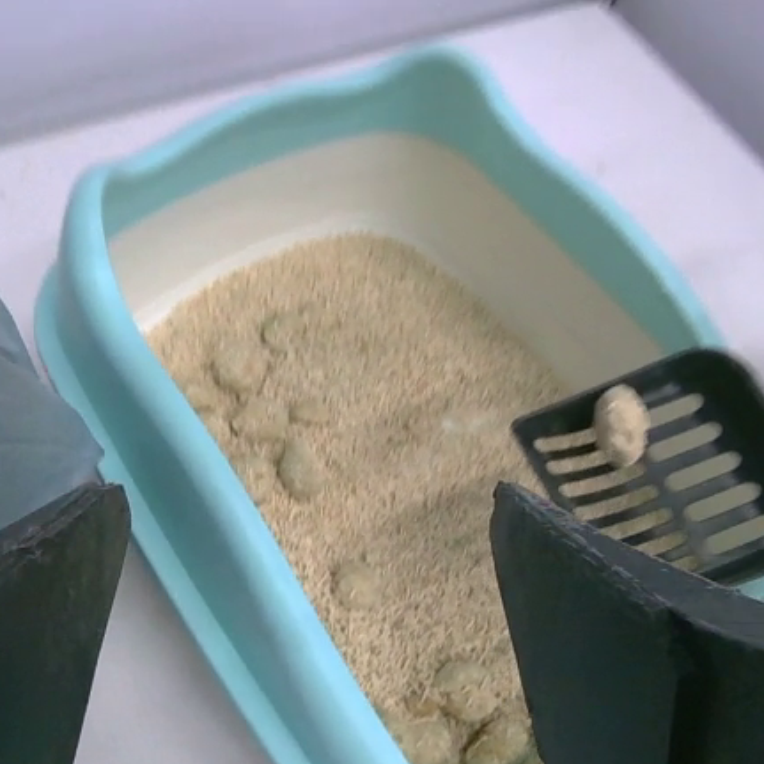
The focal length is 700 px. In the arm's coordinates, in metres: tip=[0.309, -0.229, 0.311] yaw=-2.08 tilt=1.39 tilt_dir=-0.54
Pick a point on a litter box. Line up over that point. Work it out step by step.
Litter box: at (412, 149)
Going straight down, the gripper lands at: (247, 650)
Gap right in the picture ≈ 0.098 m
Gap up in the picture ≈ 0.339 m
Picture right, in the arm's axes = (cos(yaw), sin(yaw)) = (cos(-2.08), sin(-2.08)) = (-0.487, -0.873)
Picture up, in the arm's axes = (-sin(yaw), cos(yaw)) = (0.873, -0.487)
Move = gap right · picture right + gap up · picture up = 0.098 · (-0.487, -0.873) + 0.339 · (0.873, -0.487) = (0.248, -0.251) m
Target = tip + move = (0.309, -0.229) + (0.248, -0.251) = (0.557, -0.480) m
Length of the move = √(0.248² + (-0.251)²) = 0.353 m
Already lined up (within 0.02 m)? 0.353 ≥ 0.02, so no
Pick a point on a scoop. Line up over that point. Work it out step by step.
Scoop: at (725, 500)
Going straight down, the gripper lands at: (247, 650)
Gap right in the picture ≈ 0.197 m
Gap up in the picture ≈ 0.056 m
Picture right, in the arm's axes = (cos(yaw), sin(yaw)) = (cos(-2.08), sin(-2.08)) = (-0.487, -0.873)
Picture up, in the arm's axes = (-sin(yaw), cos(yaw)) = (0.873, -0.487)
Move = gap right · picture right + gap up · picture up = 0.197 · (-0.487, -0.873) + 0.056 · (0.873, -0.487) = (-0.047, -0.199) m
Target = tip + move = (0.309, -0.229) + (-0.047, -0.199) = (0.262, -0.428) m
Length of the move = √((-0.047)² + (-0.199)²) = 0.204 m
Already lined up (within 0.02 m)? 0.204 ≥ 0.02, so no
